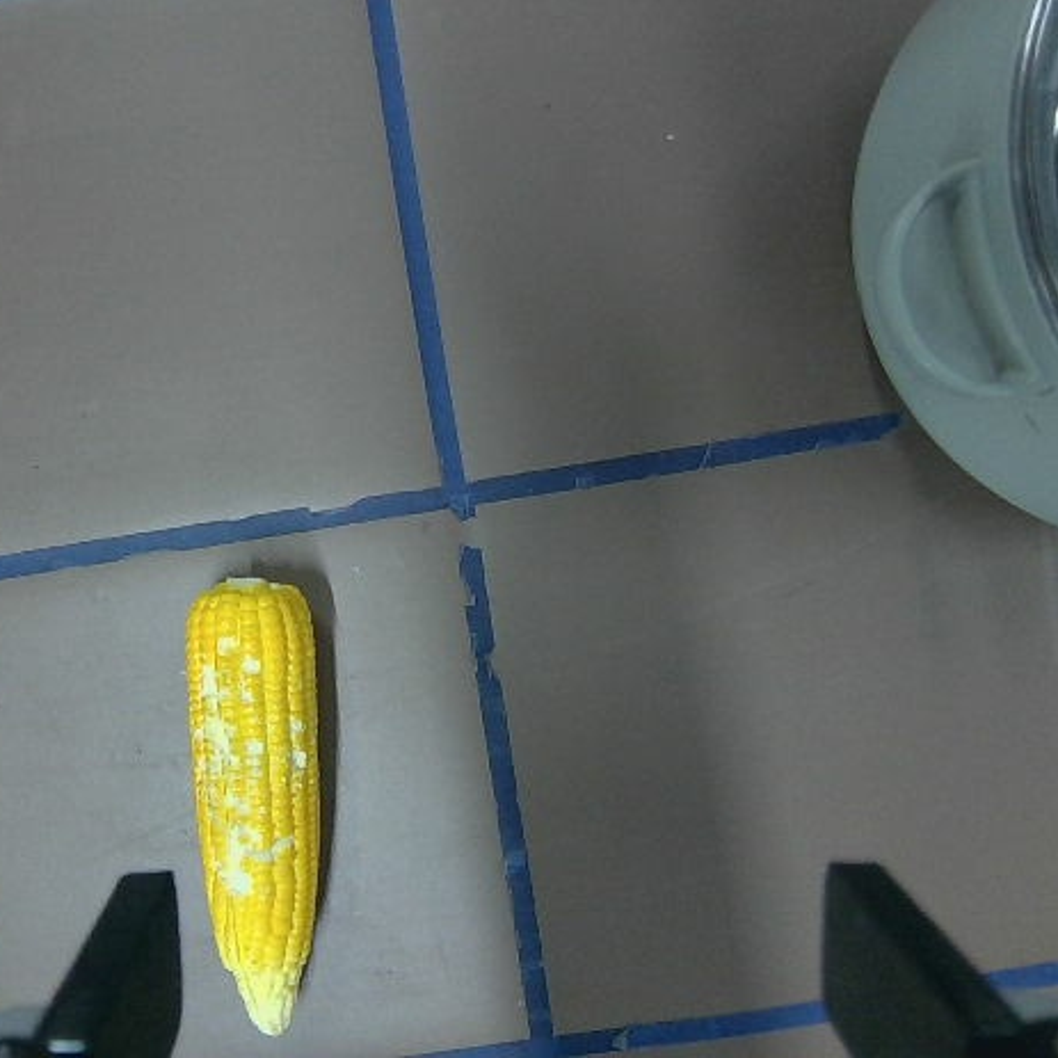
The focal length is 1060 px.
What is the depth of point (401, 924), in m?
0.451
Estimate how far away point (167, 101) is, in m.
0.439
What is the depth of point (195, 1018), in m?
0.456
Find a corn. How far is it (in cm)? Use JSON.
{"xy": [250, 629], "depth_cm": 39.9}
